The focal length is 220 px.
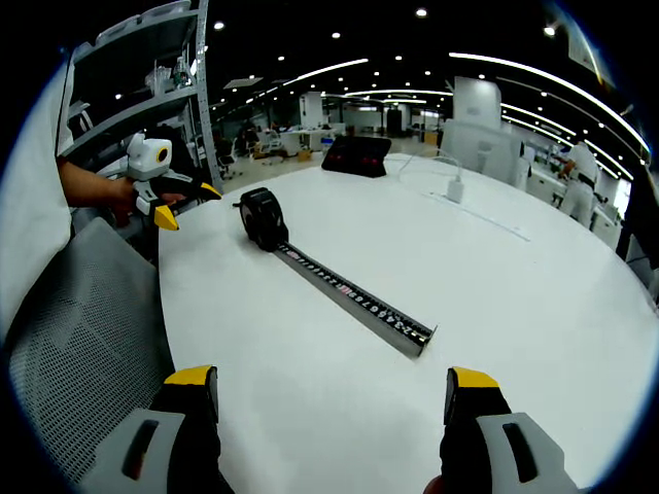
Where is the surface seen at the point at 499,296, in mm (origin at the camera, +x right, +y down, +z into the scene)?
(213, 45, 213)

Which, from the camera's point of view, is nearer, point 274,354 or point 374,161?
point 274,354

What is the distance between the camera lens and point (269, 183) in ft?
1.917

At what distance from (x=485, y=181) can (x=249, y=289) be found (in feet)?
2.879

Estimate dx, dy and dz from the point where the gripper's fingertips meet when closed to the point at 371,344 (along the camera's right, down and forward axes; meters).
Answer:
(0.031, 0.012, 0.056)

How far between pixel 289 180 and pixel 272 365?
536 millimetres

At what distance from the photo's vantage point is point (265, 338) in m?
0.189

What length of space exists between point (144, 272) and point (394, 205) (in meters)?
0.490

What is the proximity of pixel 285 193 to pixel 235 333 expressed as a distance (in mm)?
384

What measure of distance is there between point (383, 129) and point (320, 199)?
534.2 centimetres

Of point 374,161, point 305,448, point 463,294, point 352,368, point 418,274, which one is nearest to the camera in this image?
point 305,448

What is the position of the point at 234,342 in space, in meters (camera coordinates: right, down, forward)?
(-0.093, 0.078, 0.184)

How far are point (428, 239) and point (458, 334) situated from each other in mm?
176

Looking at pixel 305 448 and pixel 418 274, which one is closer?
pixel 305 448

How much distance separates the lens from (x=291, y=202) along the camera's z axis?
17.76 inches

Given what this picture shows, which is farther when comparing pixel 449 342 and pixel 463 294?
pixel 463 294

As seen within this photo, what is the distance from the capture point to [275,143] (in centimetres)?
408.8

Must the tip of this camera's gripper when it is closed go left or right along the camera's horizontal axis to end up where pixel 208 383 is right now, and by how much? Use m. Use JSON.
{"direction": "left", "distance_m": 0.063}

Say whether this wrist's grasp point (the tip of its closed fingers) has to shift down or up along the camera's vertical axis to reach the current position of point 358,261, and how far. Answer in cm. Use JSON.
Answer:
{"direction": "up", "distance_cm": 6.1}

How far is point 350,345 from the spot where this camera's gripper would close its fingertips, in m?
0.060

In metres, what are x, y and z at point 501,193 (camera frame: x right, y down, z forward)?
(0.583, -0.231, 0.551)

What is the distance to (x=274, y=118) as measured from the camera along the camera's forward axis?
4.518 metres

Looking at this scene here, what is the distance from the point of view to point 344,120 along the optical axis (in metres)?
4.622

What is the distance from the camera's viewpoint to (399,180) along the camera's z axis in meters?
0.566

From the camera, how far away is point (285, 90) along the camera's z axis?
163.65 inches

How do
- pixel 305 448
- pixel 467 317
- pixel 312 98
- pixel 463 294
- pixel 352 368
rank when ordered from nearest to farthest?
pixel 305 448 < pixel 352 368 < pixel 467 317 < pixel 463 294 < pixel 312 98

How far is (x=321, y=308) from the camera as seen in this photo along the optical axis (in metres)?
0.218
